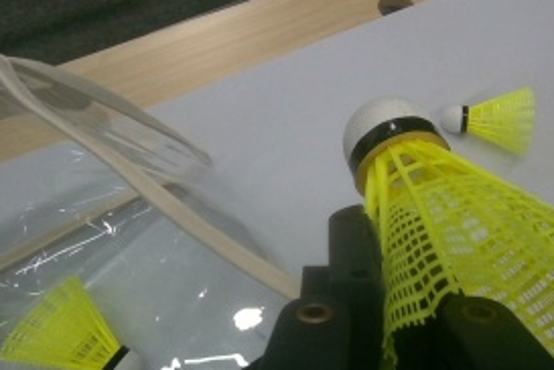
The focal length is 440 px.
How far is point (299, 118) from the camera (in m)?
0.419
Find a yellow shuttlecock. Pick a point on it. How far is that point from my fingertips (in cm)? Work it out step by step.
Where the fingertips would meet: at (369, 240), depth ~ 11.2 cm
Yellow shuttlecock: at (498, 118), depth ~ 41.3 cm
Forward = object depth - fingertip depth = 41.3 - 11.2 = 30.1 cm
Right of the fingertips ~ 15.0 cm
Down from the fingertips ~ -9.7 cm
Straight-line distance = sqrt(forward**2 + right**2 + down**2) = sqrt(30.1**2 + 15.0**2 + (-9.7)**2) = 35.0 cm
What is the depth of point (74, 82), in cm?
23.3
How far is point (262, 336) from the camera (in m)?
0.332
